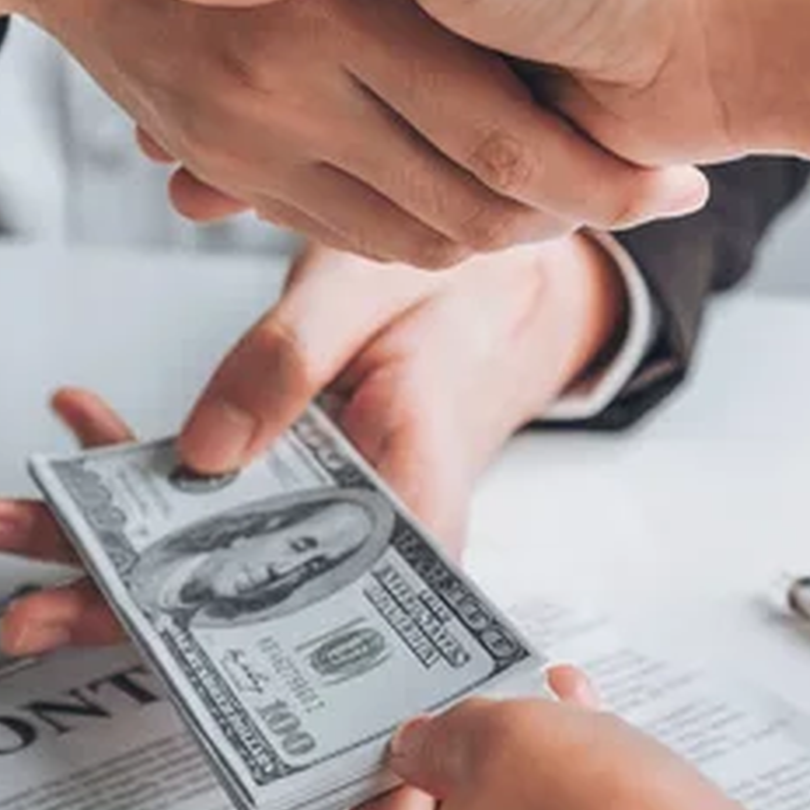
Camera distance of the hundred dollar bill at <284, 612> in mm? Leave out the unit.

823

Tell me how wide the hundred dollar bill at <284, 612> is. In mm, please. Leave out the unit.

77

